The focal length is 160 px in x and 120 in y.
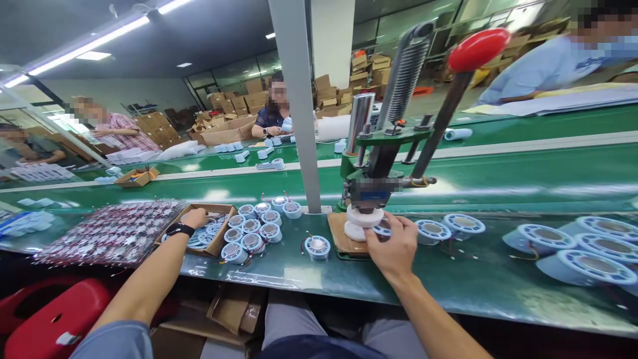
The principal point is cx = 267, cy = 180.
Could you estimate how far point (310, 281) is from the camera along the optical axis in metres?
0.35

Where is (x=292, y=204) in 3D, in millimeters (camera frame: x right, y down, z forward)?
(79, 100, 494)

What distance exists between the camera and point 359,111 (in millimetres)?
249

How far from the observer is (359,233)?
1.225ft

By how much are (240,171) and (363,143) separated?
2.516 ft

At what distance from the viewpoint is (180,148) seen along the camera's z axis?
1.43 metres

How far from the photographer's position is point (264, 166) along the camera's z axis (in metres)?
0.82

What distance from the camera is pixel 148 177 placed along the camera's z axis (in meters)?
1.08

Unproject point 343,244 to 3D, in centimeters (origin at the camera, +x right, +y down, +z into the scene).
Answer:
(18.2, 20.3, 37.5)

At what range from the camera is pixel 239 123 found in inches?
70.79

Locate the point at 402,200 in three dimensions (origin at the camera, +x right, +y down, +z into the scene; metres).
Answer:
(0.428, 0.084, 0.499)

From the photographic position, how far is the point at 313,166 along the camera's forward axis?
1.138ft

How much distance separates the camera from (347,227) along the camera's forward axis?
15.40 inches
